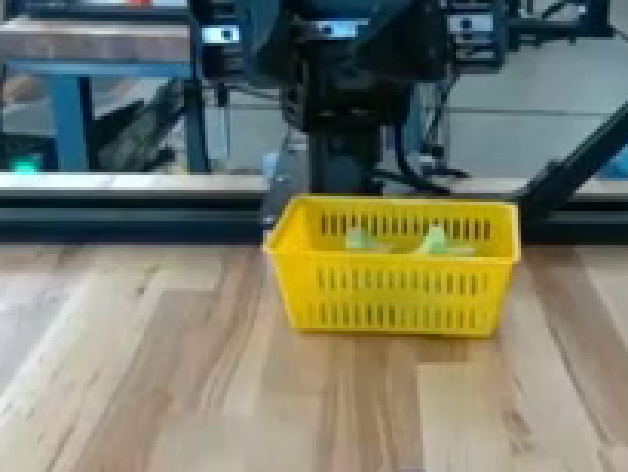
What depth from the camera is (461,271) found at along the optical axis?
596 millimetres

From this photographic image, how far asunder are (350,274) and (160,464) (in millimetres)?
170

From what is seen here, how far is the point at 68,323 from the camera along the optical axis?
663mm

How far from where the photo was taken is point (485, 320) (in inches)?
24.02

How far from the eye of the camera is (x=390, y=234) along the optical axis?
709mm

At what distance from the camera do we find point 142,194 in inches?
33.74

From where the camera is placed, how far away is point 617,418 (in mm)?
516

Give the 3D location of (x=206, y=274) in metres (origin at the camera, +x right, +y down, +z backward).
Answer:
(-0.072, 0.029, -0.737)

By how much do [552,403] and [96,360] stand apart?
26.7 centimetres

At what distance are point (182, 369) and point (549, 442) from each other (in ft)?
0.72

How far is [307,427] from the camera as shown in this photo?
527 millimetres

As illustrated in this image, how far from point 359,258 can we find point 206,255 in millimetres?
198

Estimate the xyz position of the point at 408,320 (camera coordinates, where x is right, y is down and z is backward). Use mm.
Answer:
(59, 52, -618)

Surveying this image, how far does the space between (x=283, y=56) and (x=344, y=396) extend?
0.20m

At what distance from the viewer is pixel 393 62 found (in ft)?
1.86

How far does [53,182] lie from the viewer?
3.105ft

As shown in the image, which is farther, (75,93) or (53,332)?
(75,93)

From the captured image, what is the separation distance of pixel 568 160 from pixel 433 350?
240 millimetres

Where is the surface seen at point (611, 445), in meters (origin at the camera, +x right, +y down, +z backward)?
(0.153, 0.108, -0.492)
